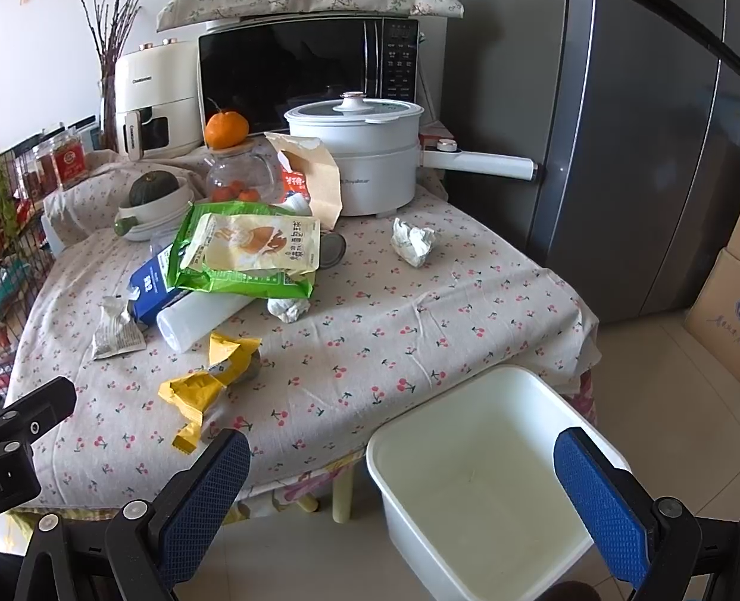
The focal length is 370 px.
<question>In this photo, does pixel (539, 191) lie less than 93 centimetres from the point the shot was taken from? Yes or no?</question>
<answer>Yes.</answer>
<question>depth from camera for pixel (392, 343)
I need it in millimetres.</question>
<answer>Roughly 374 millimetres from the viewpoint.</answer>
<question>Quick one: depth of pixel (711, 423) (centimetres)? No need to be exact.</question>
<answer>Its depth is about 55 centimetres.</answer>
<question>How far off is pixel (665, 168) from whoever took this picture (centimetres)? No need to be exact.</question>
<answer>It's 53 centimetres away.</answer>
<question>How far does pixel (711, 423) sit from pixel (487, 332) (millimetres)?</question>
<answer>755 millimetres</answer>
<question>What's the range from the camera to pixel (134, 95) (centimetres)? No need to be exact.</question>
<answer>About 61 centimetres.</answer>
